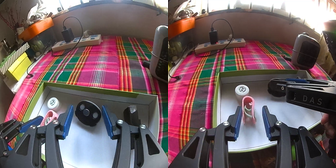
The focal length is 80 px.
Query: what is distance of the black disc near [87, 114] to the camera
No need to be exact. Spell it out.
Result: One hundred sixteen millimetres.
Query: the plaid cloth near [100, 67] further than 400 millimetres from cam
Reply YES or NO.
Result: NO.
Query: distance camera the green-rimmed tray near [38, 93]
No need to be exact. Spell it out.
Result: One hundred sixty-eight millimetres.
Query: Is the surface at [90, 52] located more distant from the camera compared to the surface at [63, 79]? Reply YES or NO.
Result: YES.
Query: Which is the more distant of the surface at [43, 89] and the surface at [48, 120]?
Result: The surface at [43, 89].
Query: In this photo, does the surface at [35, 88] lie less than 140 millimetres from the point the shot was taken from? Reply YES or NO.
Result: NO.
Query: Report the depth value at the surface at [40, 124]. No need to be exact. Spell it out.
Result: One hundred thirty millimetres.
